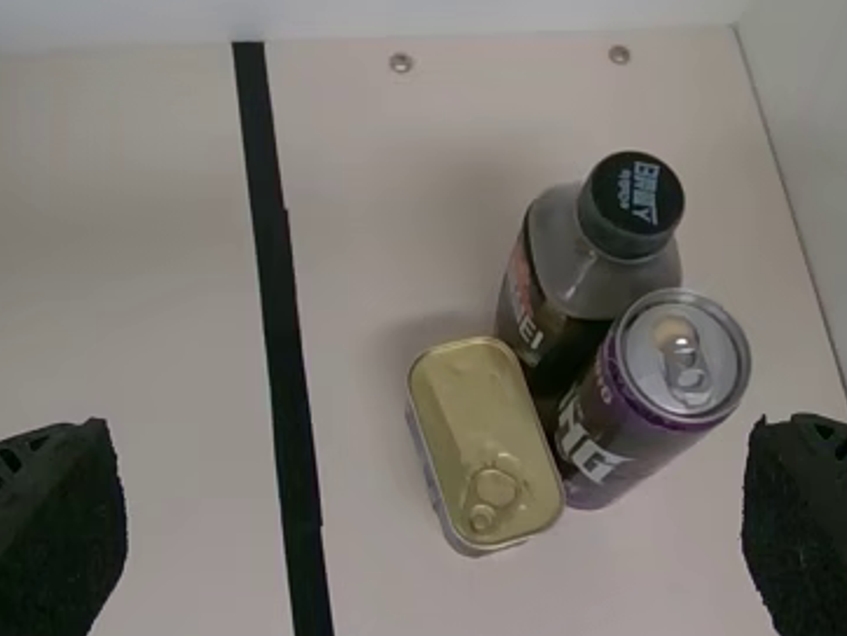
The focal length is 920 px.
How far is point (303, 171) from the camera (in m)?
0.52
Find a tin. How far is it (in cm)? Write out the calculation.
Location: (483, 440)
Endpoints: (447, 341), (515, 543)
Size in pixels = √((515 − 447)² + (543 − 341)²) = 213 px
True size ≈ 10.2 cm
Distance = focal length × true size / size in pixels = 920 × 10.2 / 213 = 44.1 cm
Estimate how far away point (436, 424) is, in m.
0.43
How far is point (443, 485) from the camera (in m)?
0.43
